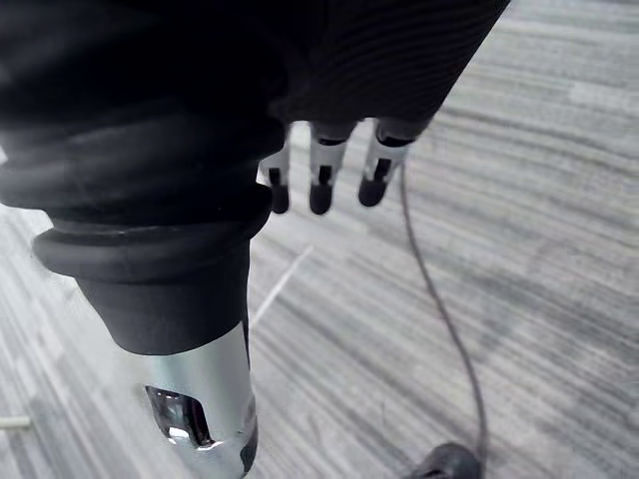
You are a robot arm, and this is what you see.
What's farther from the viewpoint: the point at [308, 232] or the point at [174, 311]?
The farther one is the point at [308, 232].
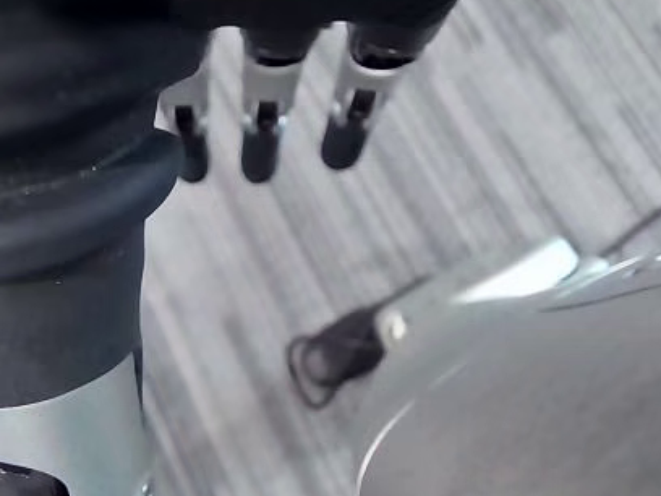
What's farther from the viewpoint: the point at [123, 209] or the point at [187, 448]?
The farther one is the point at [187, 448].
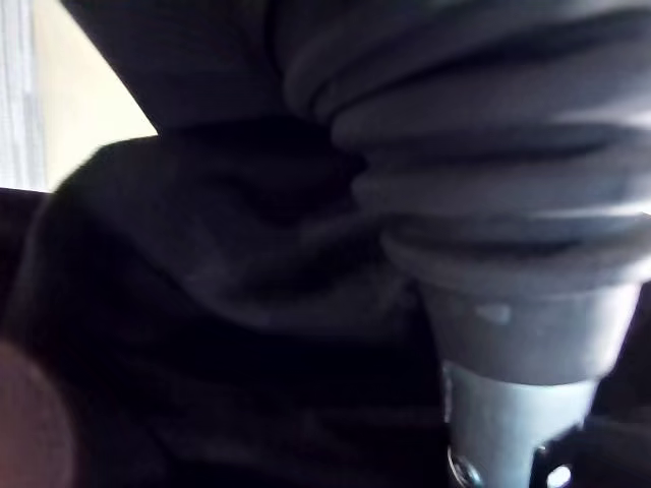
What's farther from the viewpoint: the point at [466, 380] or the point at [396, 66]?
The farther one is the point at [466, 380].
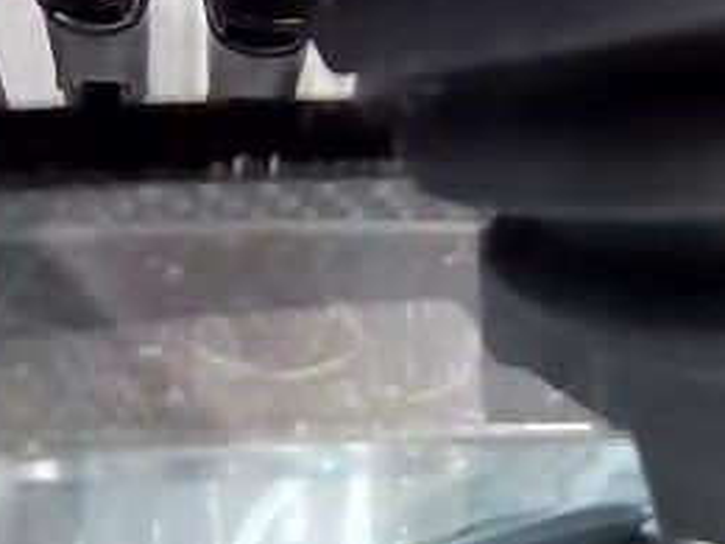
What's farther from the viewpoint: the point at [670, 193] or the point at [34, 355]?
The farther one is the point at [34, 355].
